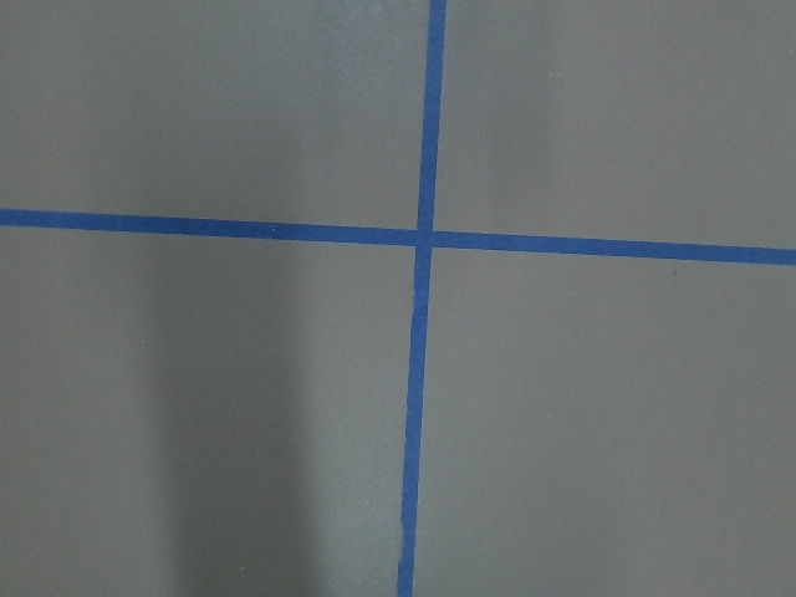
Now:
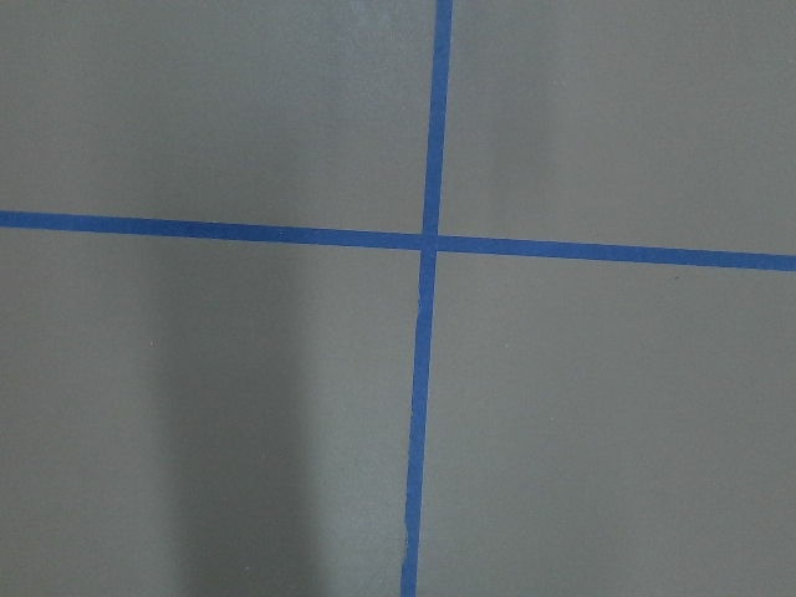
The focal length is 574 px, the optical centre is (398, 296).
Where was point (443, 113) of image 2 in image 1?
[437, 107]
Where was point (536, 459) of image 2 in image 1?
[534, 457]
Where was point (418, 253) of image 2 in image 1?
[413, 249]
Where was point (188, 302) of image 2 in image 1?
[180, 300]
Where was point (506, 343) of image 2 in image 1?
[503, 340]
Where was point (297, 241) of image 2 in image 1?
[290, 238]
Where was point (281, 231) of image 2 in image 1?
[274, 228]
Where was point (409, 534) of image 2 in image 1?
[406, 533]
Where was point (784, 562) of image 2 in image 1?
[784, 560]
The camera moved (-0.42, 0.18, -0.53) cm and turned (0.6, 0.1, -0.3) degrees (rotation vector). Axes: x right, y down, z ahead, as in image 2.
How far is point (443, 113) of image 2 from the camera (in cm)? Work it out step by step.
Same point in image 1: (437, 107)
Lens distortion: small
Without the rotation = (437, 107) rotated by (-0.6, -0.1, 0.3) degrees = (437, 114)
Disparity in x = 437 - 443 = -6 px, too small to triangulate
Estimated depth ≈ 35.9 cm
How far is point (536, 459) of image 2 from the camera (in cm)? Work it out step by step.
Same point in image 1: (534, 457)
Lens distortion: small
Without the rotation = (534, 457) rotated by (-0.6, -0.1, 0.3) degrees = (532, 464)
Disparity in y = 464 - 459 = 5 px, too small to triangulate
Estimated depth ≈ 37.7 cm
